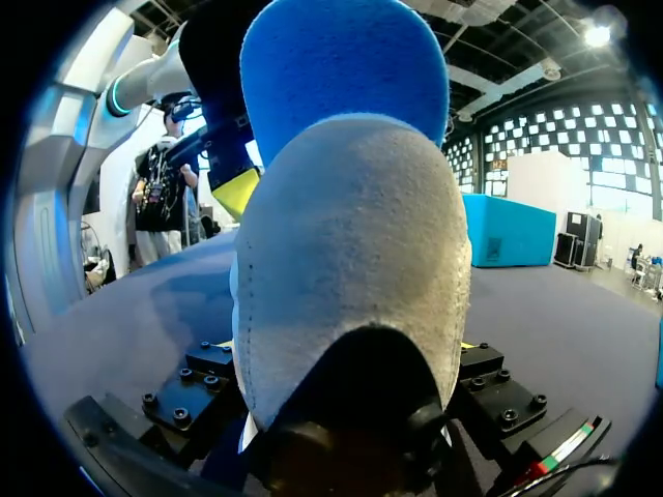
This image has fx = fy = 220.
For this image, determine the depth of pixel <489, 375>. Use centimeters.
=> 6.1
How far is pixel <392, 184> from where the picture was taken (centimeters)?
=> 4.8
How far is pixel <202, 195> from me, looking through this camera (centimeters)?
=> 323.3
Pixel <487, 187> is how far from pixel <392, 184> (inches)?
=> 273.1
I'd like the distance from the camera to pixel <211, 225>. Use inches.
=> 125.1
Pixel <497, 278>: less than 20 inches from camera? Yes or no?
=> Yes.
